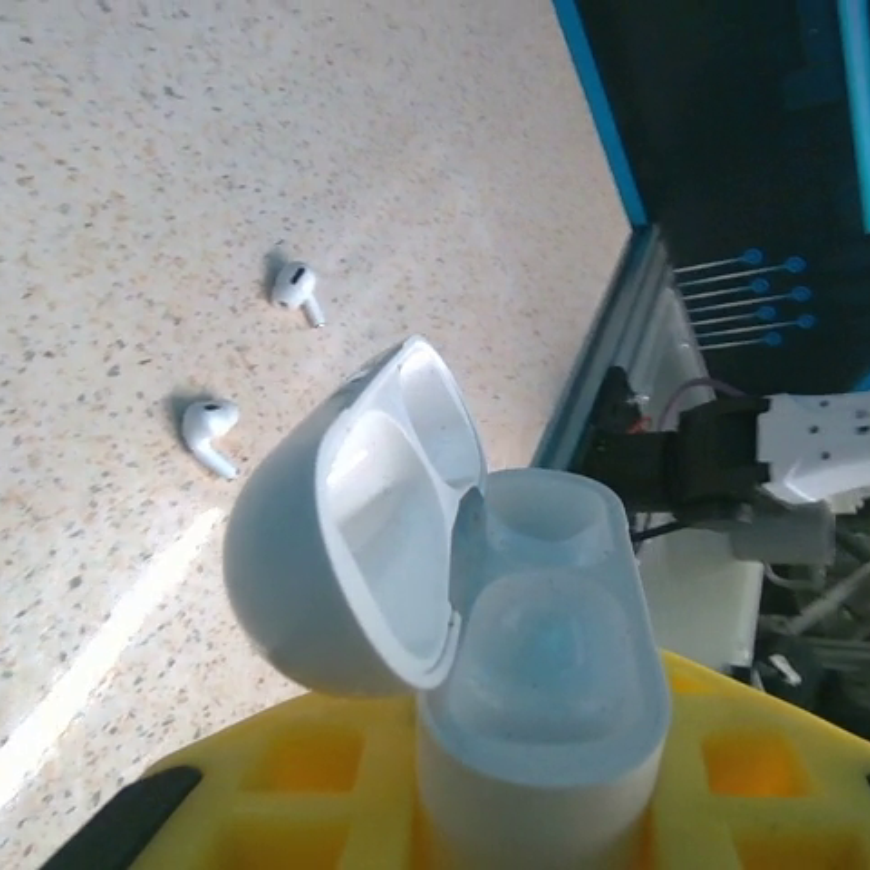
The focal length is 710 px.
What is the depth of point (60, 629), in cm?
22.0
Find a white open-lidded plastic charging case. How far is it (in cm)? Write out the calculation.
Location: (394, 570)
Endpoints: (305, 420), (643, 809)
Size in pixels = √((643 − 305)² + (809 − 420)²) = 515 px
True size ≈ 4.0 cm
Depth = focal length × true size ÷ size in pixels = 710 × 4.0 ÷ 515 = 5.5 cm
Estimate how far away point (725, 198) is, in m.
0.70
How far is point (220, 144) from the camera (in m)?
0.28
